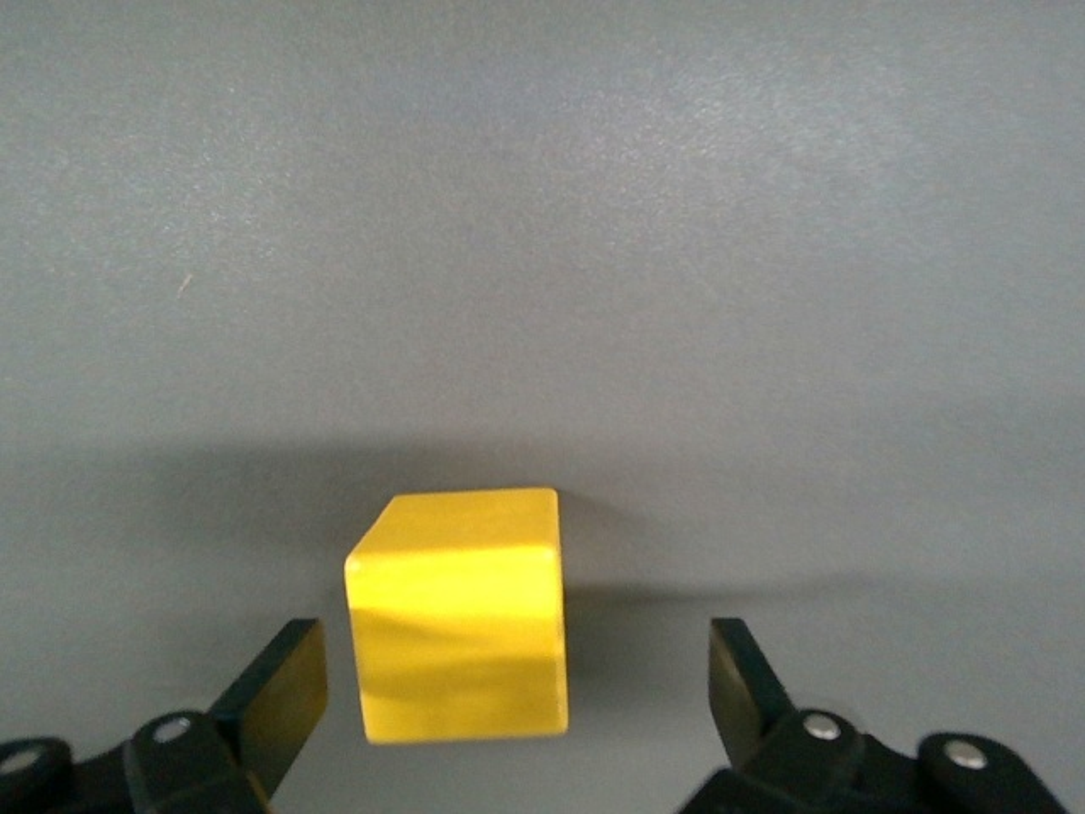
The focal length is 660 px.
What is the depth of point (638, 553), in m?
0.205
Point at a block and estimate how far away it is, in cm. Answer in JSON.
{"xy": [453, 575], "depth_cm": 14.9}
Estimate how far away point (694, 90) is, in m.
0.185
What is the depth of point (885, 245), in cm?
19.2
